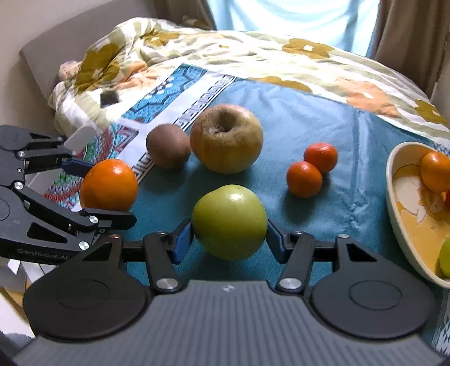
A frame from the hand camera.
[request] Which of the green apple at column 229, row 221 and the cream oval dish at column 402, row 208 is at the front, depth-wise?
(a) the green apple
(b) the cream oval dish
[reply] (a) the green apple
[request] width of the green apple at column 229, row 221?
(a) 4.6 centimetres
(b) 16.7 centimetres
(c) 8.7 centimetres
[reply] (a) 4.6 centimetres
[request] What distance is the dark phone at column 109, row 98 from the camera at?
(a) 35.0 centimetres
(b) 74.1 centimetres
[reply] (b) 74.1 centimetres
